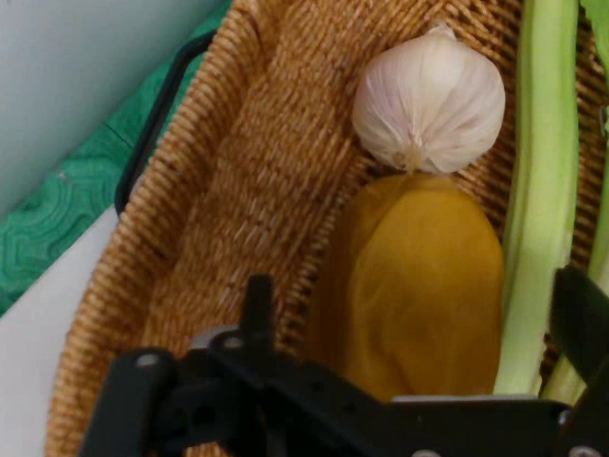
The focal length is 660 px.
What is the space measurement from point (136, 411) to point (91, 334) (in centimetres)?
6.0

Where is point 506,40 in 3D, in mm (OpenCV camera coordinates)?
(75, -70, 248)

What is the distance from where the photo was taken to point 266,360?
0.13m

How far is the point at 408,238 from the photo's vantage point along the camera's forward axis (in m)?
0.19

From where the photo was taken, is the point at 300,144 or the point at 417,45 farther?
the point at 300,144

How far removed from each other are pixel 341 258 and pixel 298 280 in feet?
0.13

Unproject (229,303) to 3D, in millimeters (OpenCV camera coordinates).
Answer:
(-26, 25, 226)

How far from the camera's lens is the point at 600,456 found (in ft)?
0.31

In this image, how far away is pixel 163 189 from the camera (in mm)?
175

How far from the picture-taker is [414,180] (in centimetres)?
19.8

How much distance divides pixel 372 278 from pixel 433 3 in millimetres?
116

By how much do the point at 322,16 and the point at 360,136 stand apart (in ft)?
0.14

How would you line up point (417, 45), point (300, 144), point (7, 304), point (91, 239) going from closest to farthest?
point (417, 45), point (300, 144), point (91, 239), point (7, 304)

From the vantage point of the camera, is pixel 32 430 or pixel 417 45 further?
pixel 32 430

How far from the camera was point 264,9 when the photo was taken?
0.599 feet

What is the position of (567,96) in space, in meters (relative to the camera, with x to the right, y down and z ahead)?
(0.089, -0.044, 0.224)

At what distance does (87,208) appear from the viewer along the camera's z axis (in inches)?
18.74

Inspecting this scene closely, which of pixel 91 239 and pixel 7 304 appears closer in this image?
pixel 91 239

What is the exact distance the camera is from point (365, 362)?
0.18 m

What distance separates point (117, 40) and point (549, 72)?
31.9 centimetres

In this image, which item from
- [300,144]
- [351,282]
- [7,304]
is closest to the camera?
[351,282]

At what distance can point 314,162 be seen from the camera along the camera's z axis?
0.766 ft

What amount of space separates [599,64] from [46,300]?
227 millimetres
